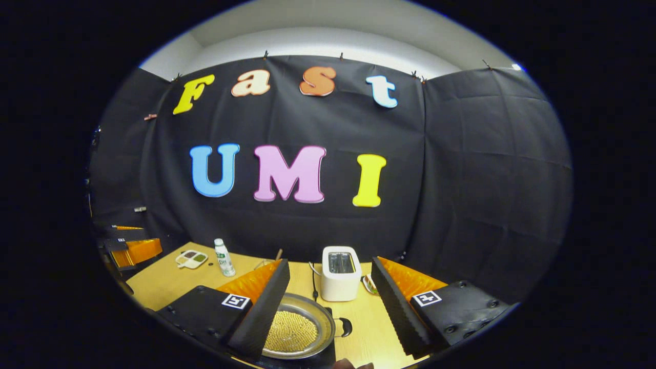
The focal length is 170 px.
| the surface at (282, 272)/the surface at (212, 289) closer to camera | The surface at (212, 289) |
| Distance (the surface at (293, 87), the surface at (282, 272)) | 94.8 centimeters |
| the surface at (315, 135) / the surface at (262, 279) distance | 78.0 centimeters |
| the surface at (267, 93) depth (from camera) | 72.0 centimeters |
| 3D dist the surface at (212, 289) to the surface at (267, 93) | 97.1 centimeters |
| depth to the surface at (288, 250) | 84.0 centimeters |
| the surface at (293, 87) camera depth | 73.2 centimeters |
